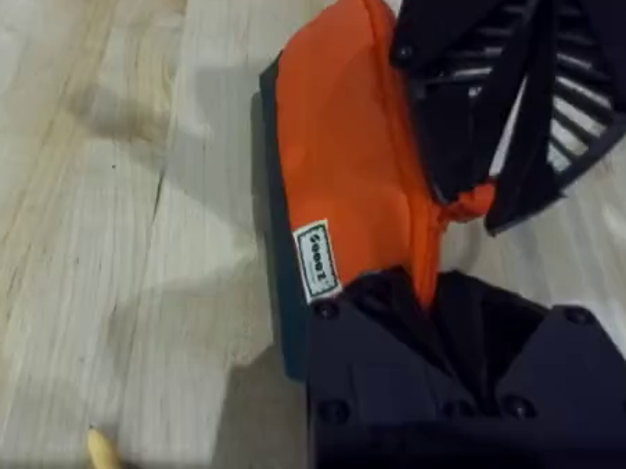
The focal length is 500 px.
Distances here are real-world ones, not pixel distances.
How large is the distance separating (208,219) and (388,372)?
17.7 centimetres

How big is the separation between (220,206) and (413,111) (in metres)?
0.14

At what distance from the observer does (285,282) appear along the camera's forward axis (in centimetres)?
26.0

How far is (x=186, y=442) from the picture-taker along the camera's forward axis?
22.6 cm

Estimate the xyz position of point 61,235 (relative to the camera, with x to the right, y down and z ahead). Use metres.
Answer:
(-0.129, 0.001, 0.255)

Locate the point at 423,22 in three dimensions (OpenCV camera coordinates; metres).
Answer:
(0.036, -0.070, 0.169)

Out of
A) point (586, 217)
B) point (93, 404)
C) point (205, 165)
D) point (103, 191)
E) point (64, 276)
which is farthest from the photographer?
point (586, 217)

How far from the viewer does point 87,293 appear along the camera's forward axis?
245 mm

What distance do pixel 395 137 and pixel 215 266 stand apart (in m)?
0.12

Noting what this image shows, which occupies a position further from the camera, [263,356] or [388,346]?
[263,356]

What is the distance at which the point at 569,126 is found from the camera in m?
0.16

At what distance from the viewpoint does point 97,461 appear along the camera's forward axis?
0.21 metres

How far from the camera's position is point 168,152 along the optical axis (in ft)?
0.98

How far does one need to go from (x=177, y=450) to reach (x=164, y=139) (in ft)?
0.58

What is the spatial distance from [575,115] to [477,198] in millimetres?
40

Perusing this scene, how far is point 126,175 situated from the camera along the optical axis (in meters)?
0.28

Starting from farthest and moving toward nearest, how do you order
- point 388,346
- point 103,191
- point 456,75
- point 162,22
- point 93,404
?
point 162,22
point 103,191
point 93,404
point 456,75
point 388,346

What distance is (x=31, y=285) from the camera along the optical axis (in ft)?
0.79

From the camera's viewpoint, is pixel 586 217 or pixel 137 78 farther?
pixel 586 217

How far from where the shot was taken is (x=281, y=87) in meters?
0.25

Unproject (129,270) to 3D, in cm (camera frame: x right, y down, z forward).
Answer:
(-9.5, 1.9, 25.7)

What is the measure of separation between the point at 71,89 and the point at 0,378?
173 mm

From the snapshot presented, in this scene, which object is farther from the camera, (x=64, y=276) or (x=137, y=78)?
(x=137, y=78)
